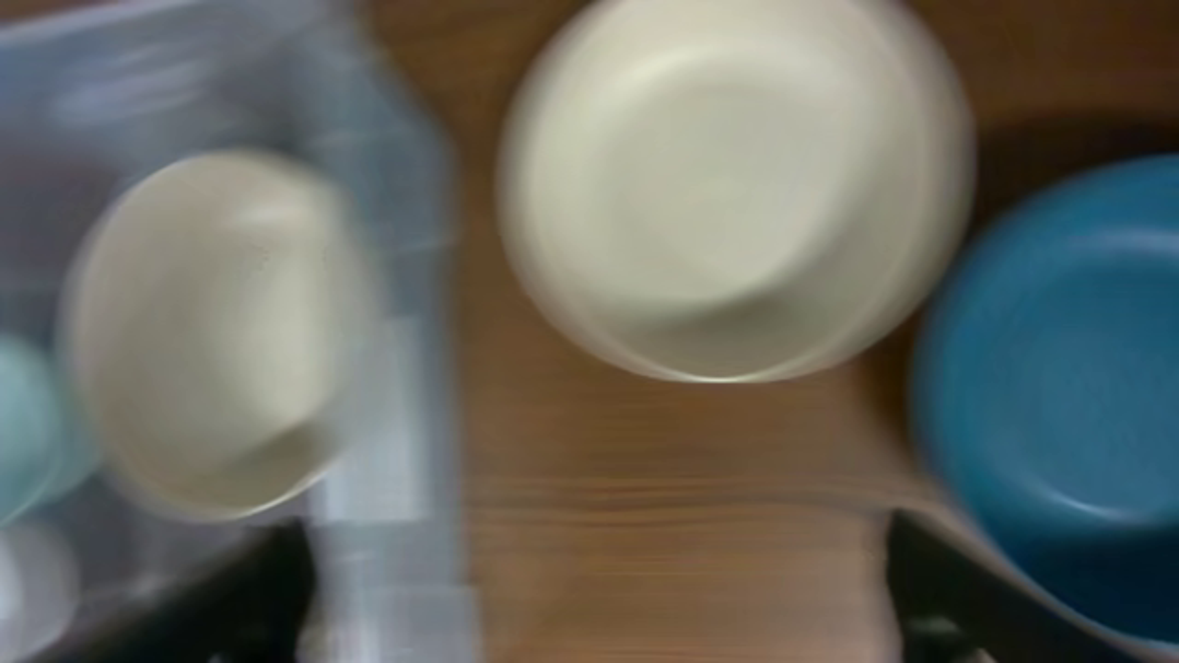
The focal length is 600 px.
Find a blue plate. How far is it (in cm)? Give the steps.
Location: (1045, 378)
Edge pixels: (1045, 194), (1045, 588)
Span in the image = 588 − 194 = 394 px
True span ≈ 17.9 cm
Depth = focal length × true span / span in the image = 600 × 17.9 / 394 = 27.3 cm
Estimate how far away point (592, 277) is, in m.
0.333
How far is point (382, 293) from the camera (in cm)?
37.3
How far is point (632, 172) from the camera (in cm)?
34.1
